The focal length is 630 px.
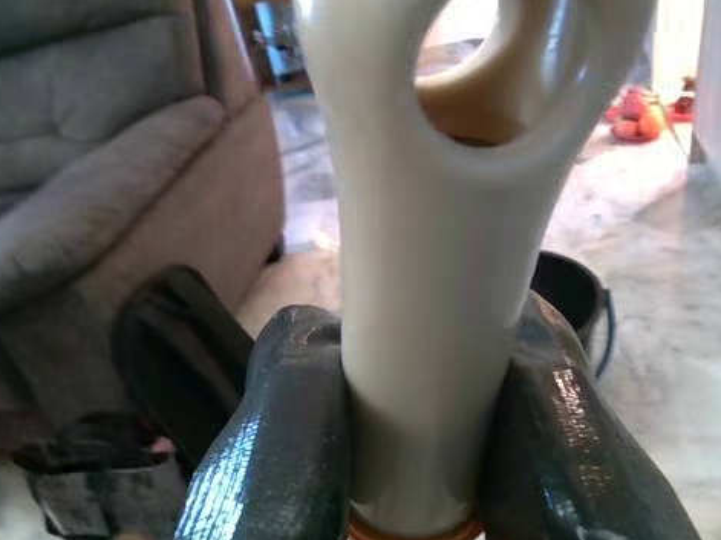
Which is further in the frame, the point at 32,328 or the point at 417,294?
the point at 32,328

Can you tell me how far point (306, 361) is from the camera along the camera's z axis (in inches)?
2.84

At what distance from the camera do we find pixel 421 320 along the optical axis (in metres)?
0.07

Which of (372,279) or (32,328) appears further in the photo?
(32,328)

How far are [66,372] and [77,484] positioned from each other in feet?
0.60

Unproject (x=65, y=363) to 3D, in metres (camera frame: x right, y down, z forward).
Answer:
(-0.487, 0.155, 1.023)

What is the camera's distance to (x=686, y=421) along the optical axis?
3.413 ft

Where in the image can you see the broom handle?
[435,242]

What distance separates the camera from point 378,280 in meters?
0.07

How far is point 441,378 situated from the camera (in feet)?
0.23

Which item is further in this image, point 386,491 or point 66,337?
point 66,337

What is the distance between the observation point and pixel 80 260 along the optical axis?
0.92 meters

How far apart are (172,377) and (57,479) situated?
0.25 m

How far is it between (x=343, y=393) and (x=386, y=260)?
0.02m

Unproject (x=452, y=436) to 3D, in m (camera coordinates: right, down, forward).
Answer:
(0.011, 0.020, 0.075)

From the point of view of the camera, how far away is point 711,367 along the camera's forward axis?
3.696 ft

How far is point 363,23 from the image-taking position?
0.269ft
